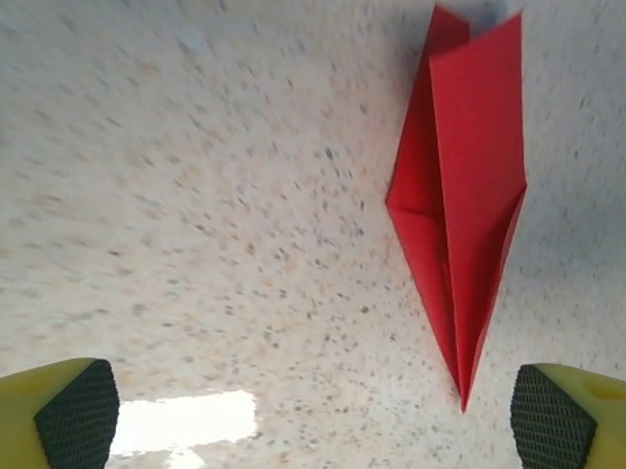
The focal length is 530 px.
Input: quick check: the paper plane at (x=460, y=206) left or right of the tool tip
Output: Right
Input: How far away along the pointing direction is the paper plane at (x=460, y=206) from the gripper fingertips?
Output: 14.8 cm
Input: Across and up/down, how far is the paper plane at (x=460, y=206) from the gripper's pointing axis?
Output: 6.7 cm right, 4.4 cm down
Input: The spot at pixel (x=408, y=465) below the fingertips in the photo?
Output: Yes
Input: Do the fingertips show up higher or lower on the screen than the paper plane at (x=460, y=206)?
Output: Lower
